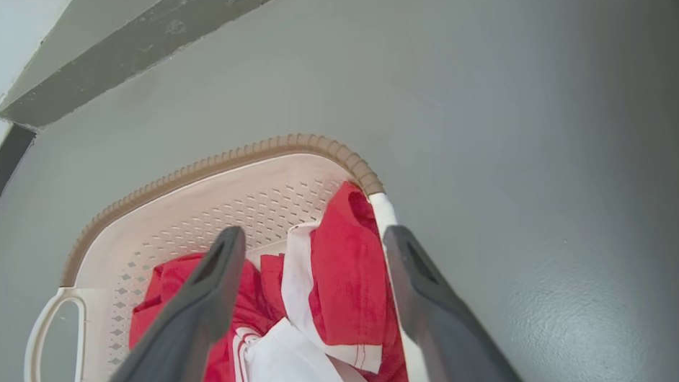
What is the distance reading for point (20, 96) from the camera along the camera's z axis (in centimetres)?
59.2

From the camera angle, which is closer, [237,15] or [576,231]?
[576,231]

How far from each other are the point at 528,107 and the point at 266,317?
0.902ft

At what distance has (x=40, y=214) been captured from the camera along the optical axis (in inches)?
22.99

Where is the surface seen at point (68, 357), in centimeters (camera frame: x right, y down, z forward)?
(-37.7, 23.2, 43.7)

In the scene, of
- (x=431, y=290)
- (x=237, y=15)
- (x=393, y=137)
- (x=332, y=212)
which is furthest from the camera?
(x=237, y=15)

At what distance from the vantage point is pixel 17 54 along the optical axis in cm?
60.4

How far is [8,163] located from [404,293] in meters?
0.923

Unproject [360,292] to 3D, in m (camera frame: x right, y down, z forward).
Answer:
(0.013, 0.068, 0.232)

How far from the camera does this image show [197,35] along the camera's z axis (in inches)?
20.53

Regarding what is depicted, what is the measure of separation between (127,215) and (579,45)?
39.0 centimetres

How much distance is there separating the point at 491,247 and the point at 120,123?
1.876 ft

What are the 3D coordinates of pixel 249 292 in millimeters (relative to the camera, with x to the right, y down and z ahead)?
(-78, 89, 295)

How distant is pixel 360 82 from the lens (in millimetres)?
380

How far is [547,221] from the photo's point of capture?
274 mm

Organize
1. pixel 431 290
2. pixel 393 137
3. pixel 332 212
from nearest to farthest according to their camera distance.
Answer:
pixel 431 290, pixel 332 212, pixel 393 137

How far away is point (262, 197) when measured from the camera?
271mm

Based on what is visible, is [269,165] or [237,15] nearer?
[269,165]

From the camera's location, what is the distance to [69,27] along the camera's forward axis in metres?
0.587

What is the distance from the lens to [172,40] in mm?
523

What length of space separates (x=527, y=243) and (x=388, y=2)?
285 millimetres

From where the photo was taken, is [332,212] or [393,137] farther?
[393,137]

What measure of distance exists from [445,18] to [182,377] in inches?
15.16
